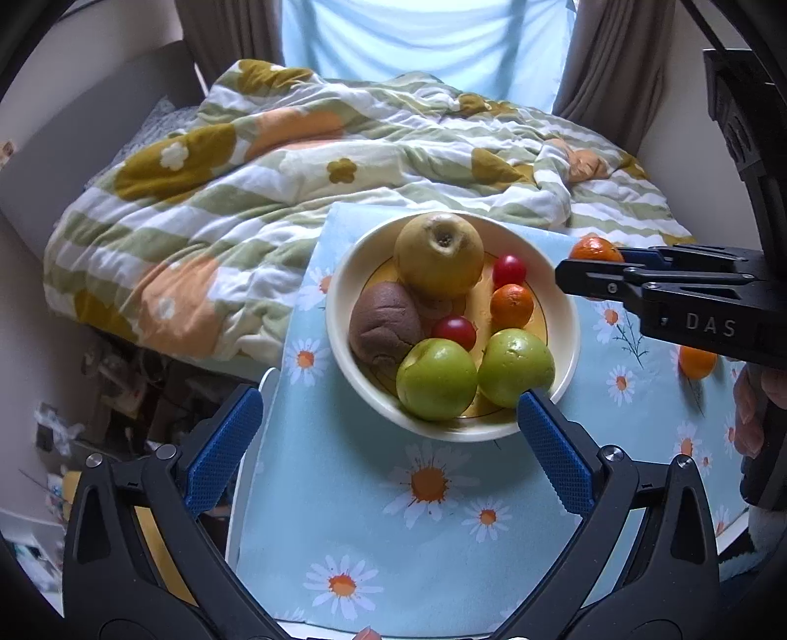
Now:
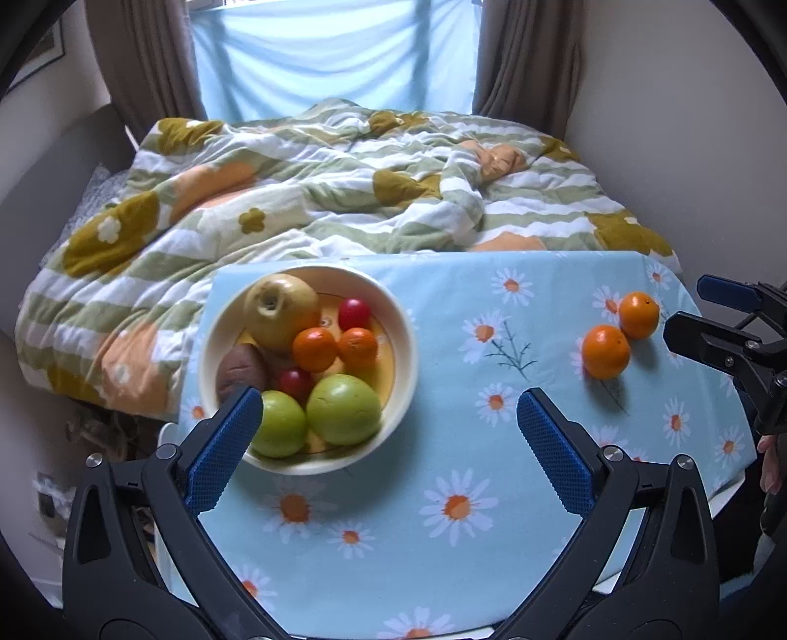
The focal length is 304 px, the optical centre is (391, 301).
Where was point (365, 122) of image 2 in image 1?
[455, 100]
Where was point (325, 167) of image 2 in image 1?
[419, 134]
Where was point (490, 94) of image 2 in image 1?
[573, 99]
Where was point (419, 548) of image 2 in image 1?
[551, 527]
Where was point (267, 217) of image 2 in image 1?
[358, 170]
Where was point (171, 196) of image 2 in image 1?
[251, 132]
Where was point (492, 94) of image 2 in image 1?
[575, 99]
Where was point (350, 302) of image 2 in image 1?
[507, 258]
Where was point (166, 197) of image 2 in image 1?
[245, 132]
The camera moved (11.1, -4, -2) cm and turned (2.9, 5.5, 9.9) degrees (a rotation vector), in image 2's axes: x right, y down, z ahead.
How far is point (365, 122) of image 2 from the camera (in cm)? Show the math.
In image 1: (455, 100)
Lens distortion: too large to triangulate
Estimated depth ~ 94.6 cm
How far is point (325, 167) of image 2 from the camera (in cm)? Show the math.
In image 1: (419, 134)
Lens distortion: too large to triangulate
Estimated depth ~ 75.5 cm
